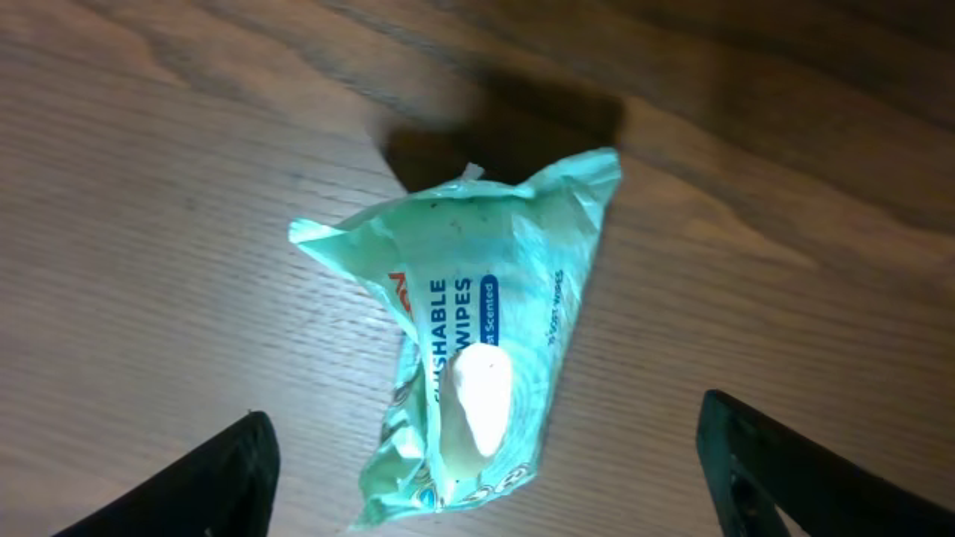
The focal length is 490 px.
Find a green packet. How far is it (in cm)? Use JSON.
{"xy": [469, 254], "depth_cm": 11.0}
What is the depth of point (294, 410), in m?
0.19
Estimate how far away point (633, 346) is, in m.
0.17
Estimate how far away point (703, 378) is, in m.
0.17
